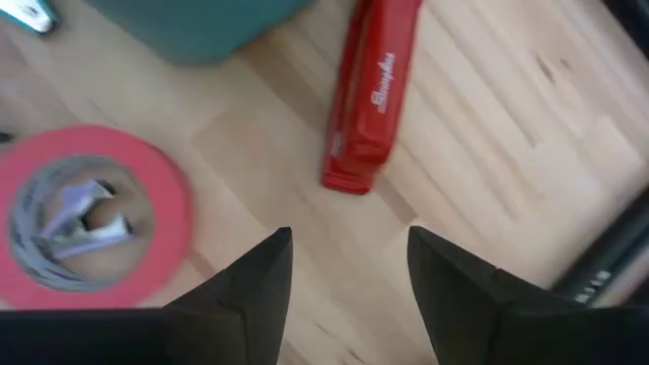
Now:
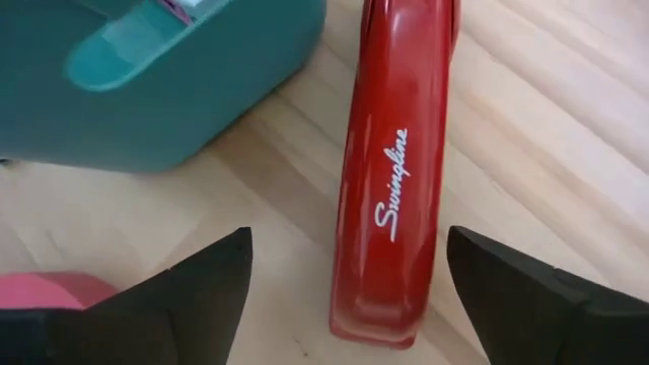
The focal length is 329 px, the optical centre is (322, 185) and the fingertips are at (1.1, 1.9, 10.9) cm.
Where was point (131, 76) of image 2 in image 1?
out of view
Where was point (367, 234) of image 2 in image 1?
[366, 107]
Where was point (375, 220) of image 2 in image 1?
[371, 100]
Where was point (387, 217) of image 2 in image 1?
[378, 99]
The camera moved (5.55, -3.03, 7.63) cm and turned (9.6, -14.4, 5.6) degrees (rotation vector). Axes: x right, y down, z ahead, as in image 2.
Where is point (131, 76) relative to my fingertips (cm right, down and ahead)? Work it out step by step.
Match in image 1: out of view, so can't triangulate
Depth by eye ≈ 10.1 cm
Right of the camera = (x - centre x) * depth / focal length = (131 - 322) * 10.1 / 329 = -5.9 cm
Down from the camera = (y - centre y) * depth / focal length = (76 - 185) * 10.1 / 329 = -3.3 cm
Offset = (right, down, depth) - fingertips = (-5.9, -3.3, 10.1) - (1.1, 1.9, 10.9) = (-7.0, -5.2, -0.8) cm
Between the fingers? no
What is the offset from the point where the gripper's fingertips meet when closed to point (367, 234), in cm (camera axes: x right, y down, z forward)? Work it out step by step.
Match in image 1: (366, 107)
Lens distortion: small
With the camera's turn undone = (366, 107) rotated by (-9.6, 14.4, -5.6) degrees = (447, 152)
Parallax in y = 152 - 234 = -82 px
Pixels from centre = 152 - 185 = -33 px
Depth = (focal length * move down - pixels from centre * move ahead) / parallax = (329 * (-3.03) - (-33) * 7.63) / (-82) = (-996.87 - (-251.79)) / (-82) = -745.08 / (-82) = 9.1 cm
Right of the camera = (x - centre x) * depth / focal length = (367 - 322) * 9.1 / 329 = 1.2 cm
Down from the camera = (y - centre y) * depth / focal length = (234 - 185) * 9.1 / 329 = 1.4 cm
Offset = (right, down, depth) - fingertips = (1.2, 1.4, 9.1) - (1.1, 1.9, 10.9) = (0.1, -0.5, -1.8) cm
Between the fingers? maybe
